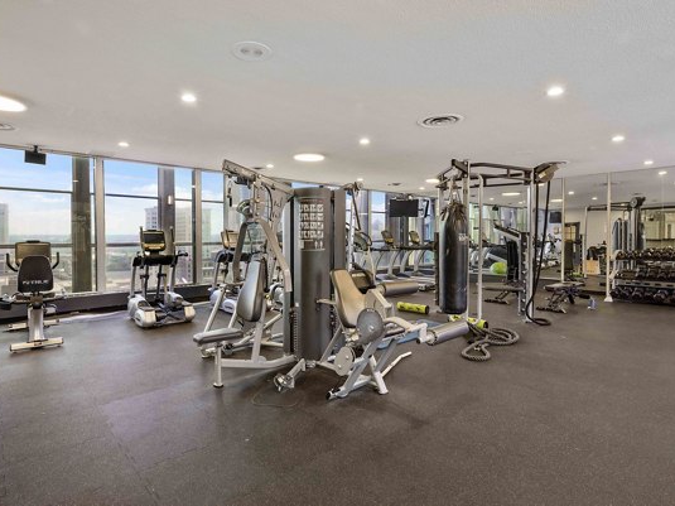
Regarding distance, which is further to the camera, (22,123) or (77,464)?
(22,123)

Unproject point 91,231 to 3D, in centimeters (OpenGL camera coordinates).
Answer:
(-415, 36, -637)

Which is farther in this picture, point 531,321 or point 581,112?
point 531,321

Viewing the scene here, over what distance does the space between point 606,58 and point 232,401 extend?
3.72m

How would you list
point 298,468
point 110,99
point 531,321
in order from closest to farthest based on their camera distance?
point 298,468 → point 110,99 → point 531,321

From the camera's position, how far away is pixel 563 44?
8.10 ft

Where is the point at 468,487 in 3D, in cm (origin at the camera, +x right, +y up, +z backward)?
(66, -117, -187)

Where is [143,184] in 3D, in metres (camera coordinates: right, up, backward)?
(-3.54, 1.24, -6.87)

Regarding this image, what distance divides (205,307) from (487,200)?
30.0 feet

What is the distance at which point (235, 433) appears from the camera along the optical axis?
2408 millimetres

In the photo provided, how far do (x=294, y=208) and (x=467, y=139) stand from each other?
2.79 metres

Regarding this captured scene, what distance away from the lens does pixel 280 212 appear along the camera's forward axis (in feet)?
11.3

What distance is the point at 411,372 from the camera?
11.4ft

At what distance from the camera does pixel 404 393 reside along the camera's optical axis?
9.89ft

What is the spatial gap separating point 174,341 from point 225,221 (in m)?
3.80

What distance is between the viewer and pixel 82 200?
248 inches

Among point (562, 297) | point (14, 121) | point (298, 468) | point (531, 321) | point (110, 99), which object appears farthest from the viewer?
point (562, 297)

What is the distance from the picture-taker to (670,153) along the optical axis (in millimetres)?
5803

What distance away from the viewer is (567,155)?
5.95m

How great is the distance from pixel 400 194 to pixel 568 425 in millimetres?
9525

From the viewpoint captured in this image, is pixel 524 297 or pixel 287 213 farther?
pixel 524 297

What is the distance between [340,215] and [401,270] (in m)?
7.33

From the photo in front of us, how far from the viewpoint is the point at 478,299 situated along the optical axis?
4.77m
